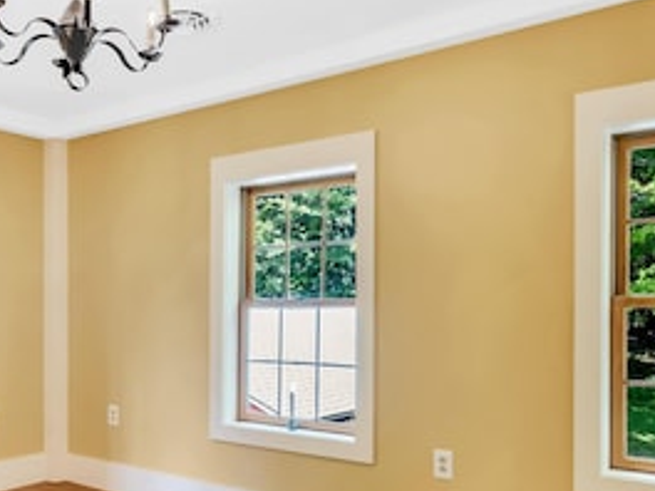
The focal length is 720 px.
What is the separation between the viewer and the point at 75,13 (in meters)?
2.20

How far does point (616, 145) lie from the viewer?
3.27 meters

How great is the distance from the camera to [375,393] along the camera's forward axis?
355cm

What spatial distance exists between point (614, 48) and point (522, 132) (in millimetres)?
445

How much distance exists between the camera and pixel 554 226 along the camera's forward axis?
3.25 m

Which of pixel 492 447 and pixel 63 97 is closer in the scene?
pixel 492 447

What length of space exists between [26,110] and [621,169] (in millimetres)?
3389

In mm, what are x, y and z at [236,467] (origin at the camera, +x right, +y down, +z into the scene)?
(-523, 1259, 3946)

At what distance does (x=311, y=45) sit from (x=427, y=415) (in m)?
1.90

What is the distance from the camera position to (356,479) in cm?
358

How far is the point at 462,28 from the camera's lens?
11.2ft

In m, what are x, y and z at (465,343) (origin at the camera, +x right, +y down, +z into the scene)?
(0.58, 0.45, 3.39)

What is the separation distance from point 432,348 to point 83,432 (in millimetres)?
2516

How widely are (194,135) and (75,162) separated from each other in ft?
3.44

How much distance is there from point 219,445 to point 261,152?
65.9 inches

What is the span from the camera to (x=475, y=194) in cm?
343

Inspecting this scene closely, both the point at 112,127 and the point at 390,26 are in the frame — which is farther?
the point at 112,127

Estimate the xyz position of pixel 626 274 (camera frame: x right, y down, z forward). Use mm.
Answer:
(1172, 135, 3228)

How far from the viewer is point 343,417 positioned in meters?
3.78

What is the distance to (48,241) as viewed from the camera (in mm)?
4748
